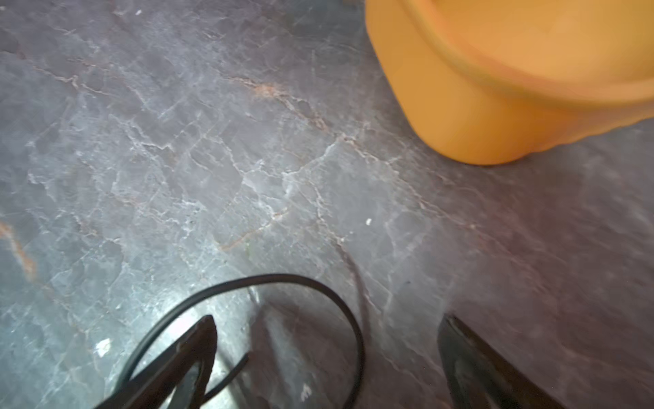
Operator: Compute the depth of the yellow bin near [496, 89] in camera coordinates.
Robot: The camera is 7.3 cm from the yellow bin near [496, 89].
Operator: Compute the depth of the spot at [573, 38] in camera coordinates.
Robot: The camera is 15.0 cm from the spot at [573, 38].
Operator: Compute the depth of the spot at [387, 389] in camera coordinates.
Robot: The camera is 10.2 cm from the spot at [387, 389].
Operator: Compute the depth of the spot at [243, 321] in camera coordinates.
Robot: The camera is 11.5 cm from the spot at [243, 321].
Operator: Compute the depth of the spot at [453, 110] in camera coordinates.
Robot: The camera is 9.6 cm from the spot at [453, 110].
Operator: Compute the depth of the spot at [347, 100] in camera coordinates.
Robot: The camera is 15.1 cm from the spot at [347, 100].
